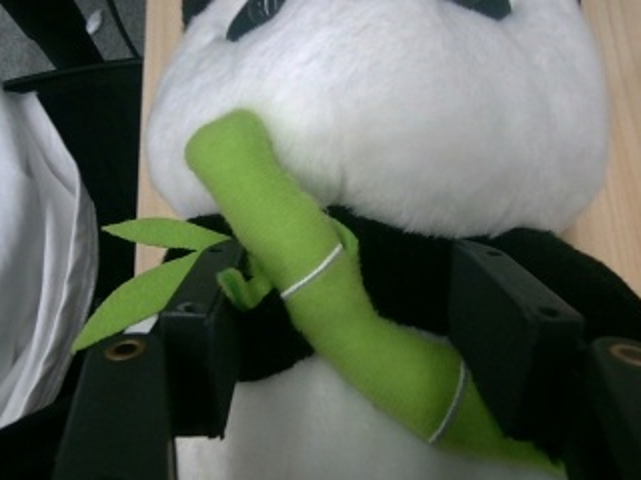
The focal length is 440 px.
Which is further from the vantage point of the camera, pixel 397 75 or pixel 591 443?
pixel 397 75

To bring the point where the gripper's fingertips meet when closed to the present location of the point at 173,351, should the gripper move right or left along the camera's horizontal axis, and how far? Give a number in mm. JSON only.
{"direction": "left", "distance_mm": 29}

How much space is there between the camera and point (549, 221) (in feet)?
0.41

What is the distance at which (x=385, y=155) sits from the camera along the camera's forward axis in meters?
0.12

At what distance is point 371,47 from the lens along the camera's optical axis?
4.40 inches

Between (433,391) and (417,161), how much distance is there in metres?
0.06

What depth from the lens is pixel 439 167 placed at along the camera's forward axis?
0.12 metres

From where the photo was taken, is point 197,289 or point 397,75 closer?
point 197,289

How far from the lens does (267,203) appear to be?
0.344 feet

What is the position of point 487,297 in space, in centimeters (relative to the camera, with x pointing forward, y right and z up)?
(8.3, 3.1, -1.1)

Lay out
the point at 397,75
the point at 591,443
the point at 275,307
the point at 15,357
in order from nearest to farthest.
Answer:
1. the point at 591,443
2. the point at 275,307
3. the point at 397,75
4. the point at 15,357

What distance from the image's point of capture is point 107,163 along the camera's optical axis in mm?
305

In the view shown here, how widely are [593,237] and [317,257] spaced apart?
0.455ft

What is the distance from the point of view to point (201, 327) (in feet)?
0.23

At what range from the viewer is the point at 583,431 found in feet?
0.22

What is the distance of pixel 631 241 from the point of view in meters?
0.18

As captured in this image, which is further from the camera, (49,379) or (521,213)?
(49,379)

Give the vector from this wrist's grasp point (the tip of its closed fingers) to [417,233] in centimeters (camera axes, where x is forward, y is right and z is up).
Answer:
(1.2, 2.2, 0.9)

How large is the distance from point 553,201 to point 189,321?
0.10 metres

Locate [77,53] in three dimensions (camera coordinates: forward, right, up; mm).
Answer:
(454, -260, 200)

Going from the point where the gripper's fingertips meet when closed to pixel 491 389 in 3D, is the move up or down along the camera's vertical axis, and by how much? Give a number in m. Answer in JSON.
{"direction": "down", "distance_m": 0.021}

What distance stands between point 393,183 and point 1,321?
0.782 feet

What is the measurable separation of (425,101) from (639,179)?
0.426 feet

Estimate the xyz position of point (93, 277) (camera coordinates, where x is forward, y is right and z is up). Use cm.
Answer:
(28.2, -15.0, -2.4)

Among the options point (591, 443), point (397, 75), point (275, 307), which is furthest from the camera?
point (397, 75)

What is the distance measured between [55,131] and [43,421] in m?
0.29

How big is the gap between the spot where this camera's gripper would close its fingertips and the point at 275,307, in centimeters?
2.7
